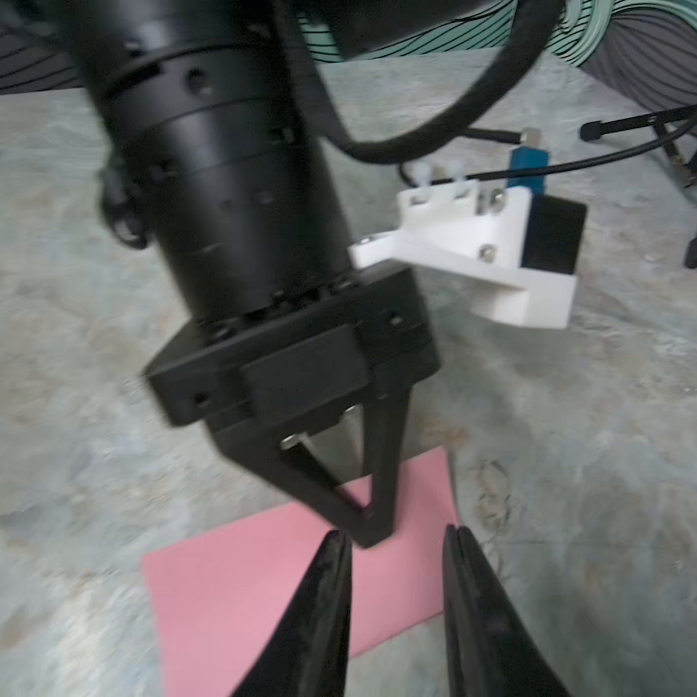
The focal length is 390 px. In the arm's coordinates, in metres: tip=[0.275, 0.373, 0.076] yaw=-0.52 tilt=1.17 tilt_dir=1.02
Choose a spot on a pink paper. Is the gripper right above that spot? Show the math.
Pink paper: at (245, 586)
Where the gripper would land: (378, 615)
Offset right in the picture ≈ -0.052 m
Offset up in the picture ≈ 0.008 m
Picture right, in the arm's axes = (cos(yaw), sin(yaw)) = (cos(-0.52), sin(-0.52)) = (0.868, -0.497)
Picture up, in the arm's axes = (-sin(yaw), cos(yaw)) = (0.497, 0.868)
Move = offset right × picture right + offset up × picture up = -0.052 × (0.868, -0.497) + 0.008 × (0.497, 0.868) = (-0.041, 0.033) m
New position = tip + move = (0.275, 0.373) + (-0.041, 0.033) = (0.234, 0.406) m
Distance to move = √((-0.041)² + 0.033²) = 0.053 m
Lined up (within 0.02 m)? 0.053 ≥ 0.02, so no
